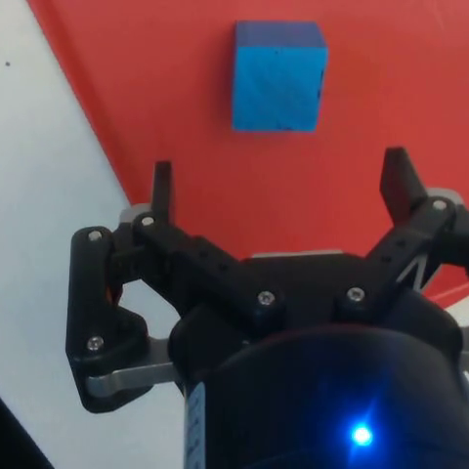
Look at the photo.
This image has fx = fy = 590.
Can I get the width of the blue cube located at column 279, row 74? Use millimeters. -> 49
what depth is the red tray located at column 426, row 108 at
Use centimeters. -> 39.1
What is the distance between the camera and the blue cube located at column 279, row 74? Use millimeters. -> 324
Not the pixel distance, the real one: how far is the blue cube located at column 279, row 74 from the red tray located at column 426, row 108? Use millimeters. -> 125
